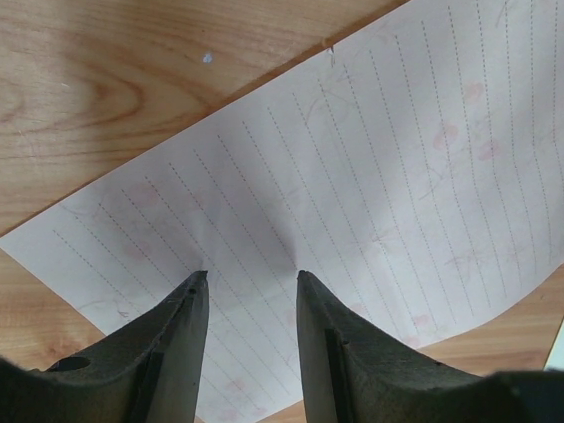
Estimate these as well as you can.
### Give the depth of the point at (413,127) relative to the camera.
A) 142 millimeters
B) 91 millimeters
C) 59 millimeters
A) 142 millimeters

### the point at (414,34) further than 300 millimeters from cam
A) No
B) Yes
A) No

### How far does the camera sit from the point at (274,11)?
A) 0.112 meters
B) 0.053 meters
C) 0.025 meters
A) 0.112 meters

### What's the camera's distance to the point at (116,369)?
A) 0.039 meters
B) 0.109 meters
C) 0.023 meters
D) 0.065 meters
D) 0.065 meters

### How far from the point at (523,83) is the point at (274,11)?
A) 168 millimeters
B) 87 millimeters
B) 87 millimeters

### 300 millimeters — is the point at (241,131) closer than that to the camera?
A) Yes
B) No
A) Yes

